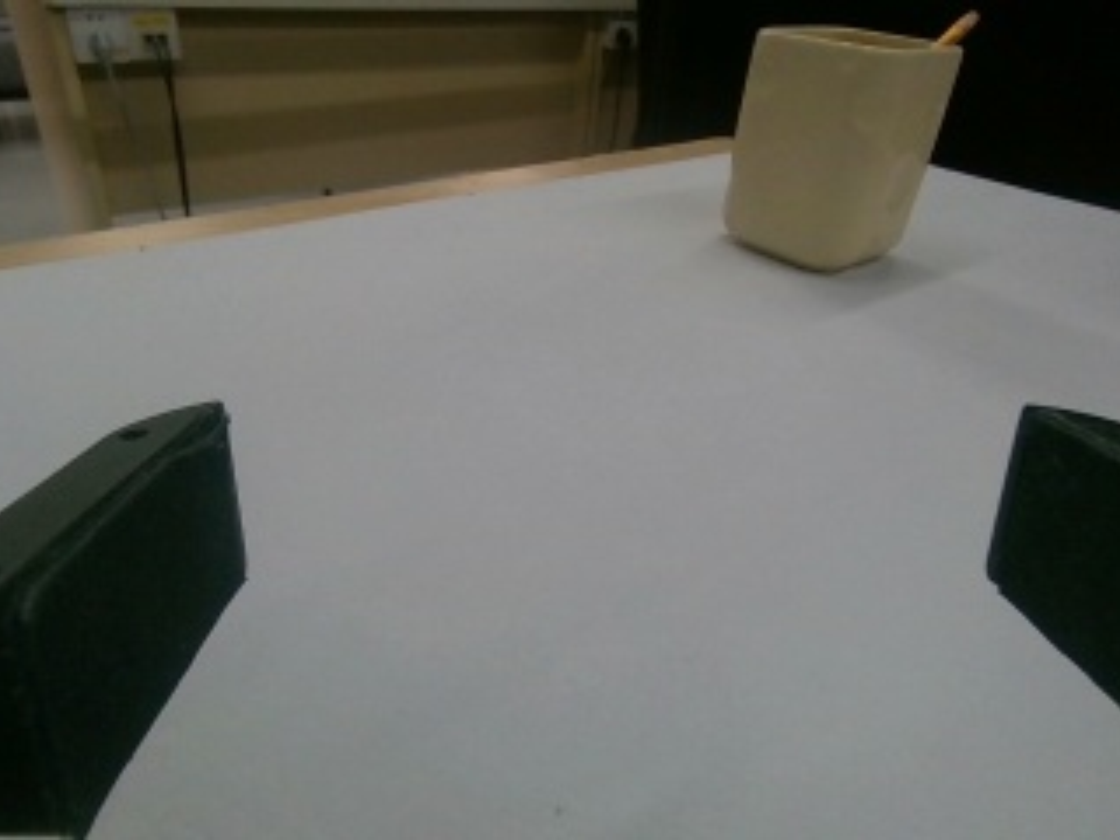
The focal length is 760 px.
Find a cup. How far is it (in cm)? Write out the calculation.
Position in the image: (848, 96)
Opposite edges: (740, 126), (924, 167)
Size in pixels = sqrt((924 - 740)^2 + (167 - 126)^2) = 189 px
Actual size: about 9.8 cm
Depth = focal length * actual size / size in pixels = 760 * 9.8 / 189 = 39.4 cm
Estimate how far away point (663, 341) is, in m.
0.33
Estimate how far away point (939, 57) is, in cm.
36.2
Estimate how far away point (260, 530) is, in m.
0.22
